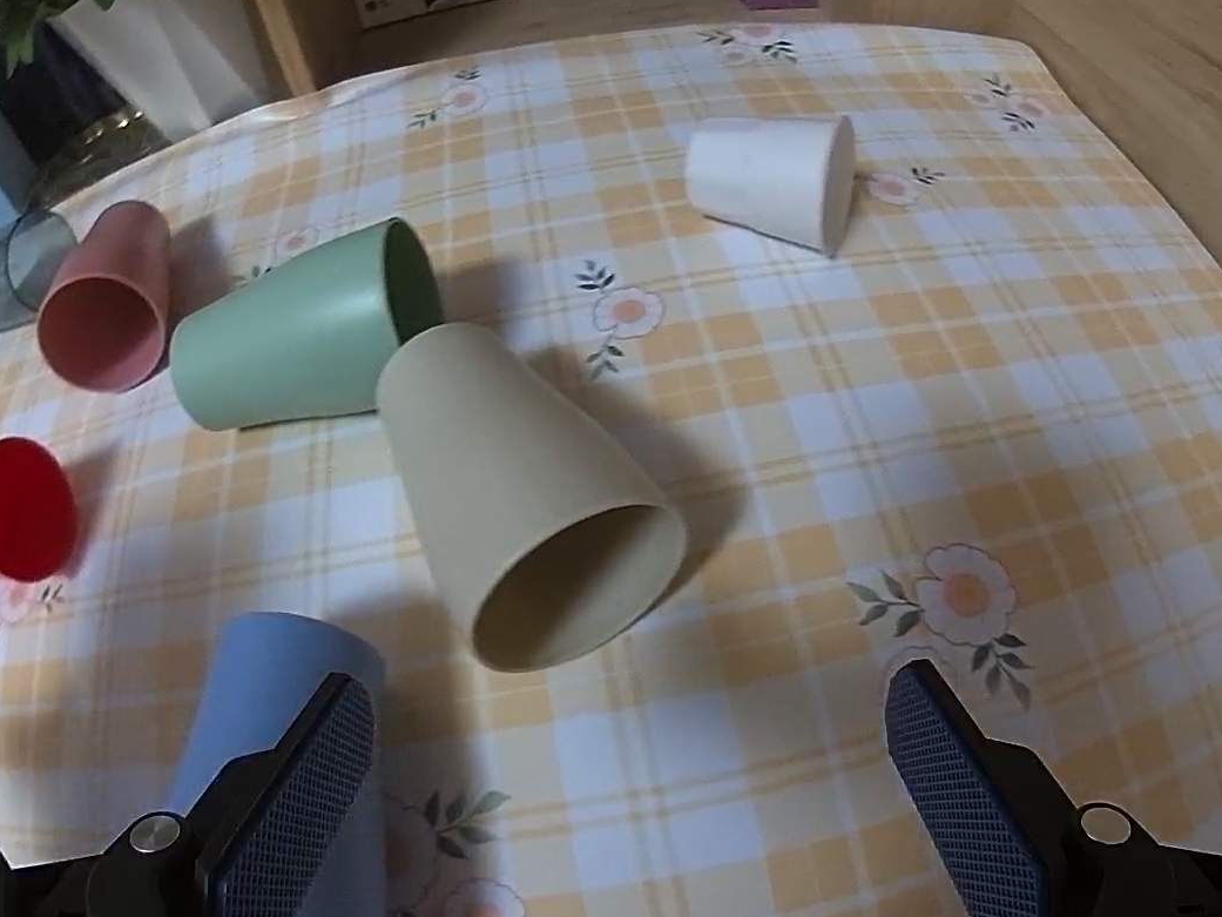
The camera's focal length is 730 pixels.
Is the blue cup at pixel (267,669)'s center x pixel coordinate less than the beige cup at pixel (488,420)'s?

Yes.

If someone behind the camera can't find the blue cup at pixel (267,669), should I say check to the right or left of the beige cup at pixel (488,420)?

Left.

Which of the green cup at pixel (305,341) or the blue cup at pixel (267,669) leaves more empty space between itself and the bottom of the image?

The green cup.

In a Cartesian frame with y pointing up over the image, would subtracting the y of the pink cup at pixel (103,319) from the y of the white cup at pixel (775,176) give a positive or negative number?

Positive.

Knock the pink cup at pixel (103,319) into the white cup at pixel (775,176): which way does the white cup at pixel (775,176) go on camera, right or left?

Right.

If a cover slid in from the right edge of the image, would the pink cup at pixel (103,319) be hidden after or before the green cup at pixel (305,341)?

After.

